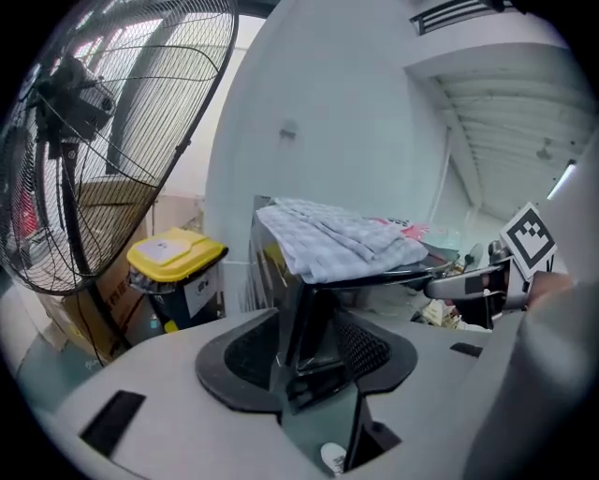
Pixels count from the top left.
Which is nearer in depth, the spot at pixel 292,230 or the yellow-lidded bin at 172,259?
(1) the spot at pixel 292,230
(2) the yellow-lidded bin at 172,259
(1)

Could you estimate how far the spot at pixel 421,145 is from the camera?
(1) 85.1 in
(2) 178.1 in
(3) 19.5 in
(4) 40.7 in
(4)

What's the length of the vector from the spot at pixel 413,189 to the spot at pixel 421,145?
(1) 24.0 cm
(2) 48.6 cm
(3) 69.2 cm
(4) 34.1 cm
(2)

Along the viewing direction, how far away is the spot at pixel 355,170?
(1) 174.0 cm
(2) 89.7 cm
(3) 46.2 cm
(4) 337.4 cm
(2)

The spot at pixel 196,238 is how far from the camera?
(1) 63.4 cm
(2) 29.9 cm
(1)

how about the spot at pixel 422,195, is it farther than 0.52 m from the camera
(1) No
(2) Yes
(2)

